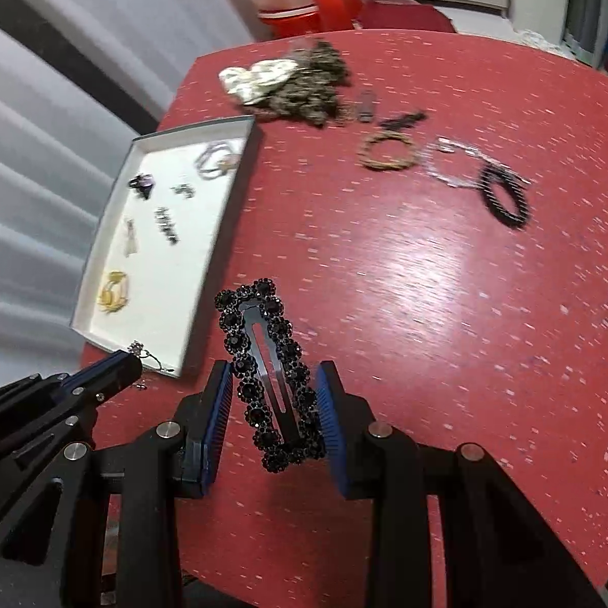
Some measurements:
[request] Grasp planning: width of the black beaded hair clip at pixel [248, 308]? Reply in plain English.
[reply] Width-wise, the black beaded hair clip at pixel [248, 308] comes in at 2.7 cm.
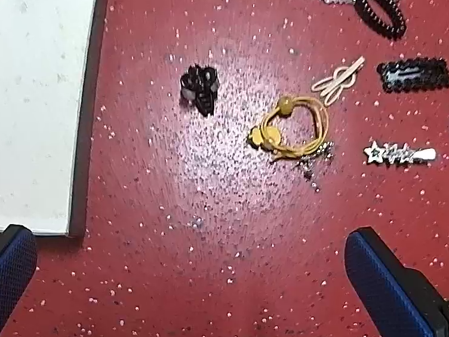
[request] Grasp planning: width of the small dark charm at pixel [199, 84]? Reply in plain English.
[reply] Width-wise, the small dark charm at pixel [199, 84] comes in at 2.7 cm.
